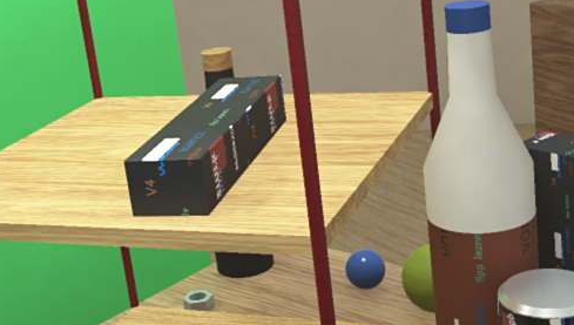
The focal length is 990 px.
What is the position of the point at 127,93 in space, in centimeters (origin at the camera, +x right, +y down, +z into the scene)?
(-20.2, -8.8, 124.5)

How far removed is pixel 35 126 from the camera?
119.3 cm

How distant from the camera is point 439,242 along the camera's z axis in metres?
0.70

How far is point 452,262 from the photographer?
2.296 ft

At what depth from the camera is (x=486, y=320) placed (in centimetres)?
70.3

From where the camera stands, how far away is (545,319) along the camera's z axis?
629 mm

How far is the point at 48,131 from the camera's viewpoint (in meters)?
0.79

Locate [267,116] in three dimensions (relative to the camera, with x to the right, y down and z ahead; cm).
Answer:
(-1.4, -3.2, 69.3)

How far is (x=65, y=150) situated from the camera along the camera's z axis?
73.7 cm

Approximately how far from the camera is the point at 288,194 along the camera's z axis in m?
0.59
